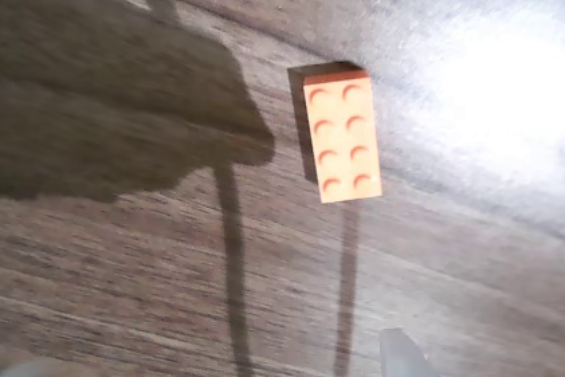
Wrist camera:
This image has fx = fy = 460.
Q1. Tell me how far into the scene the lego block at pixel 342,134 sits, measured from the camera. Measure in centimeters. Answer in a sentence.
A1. The depth of the lego block at pixel 342,134 is 12.4 cm.

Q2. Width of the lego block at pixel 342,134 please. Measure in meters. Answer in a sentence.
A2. From the image, the width of the lego block at pixel 342,134 is estimated at 0.017 m.

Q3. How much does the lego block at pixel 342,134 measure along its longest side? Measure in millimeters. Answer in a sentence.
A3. From one end to the other, the lego block at pixel 342,134 is roughly 35 mm.

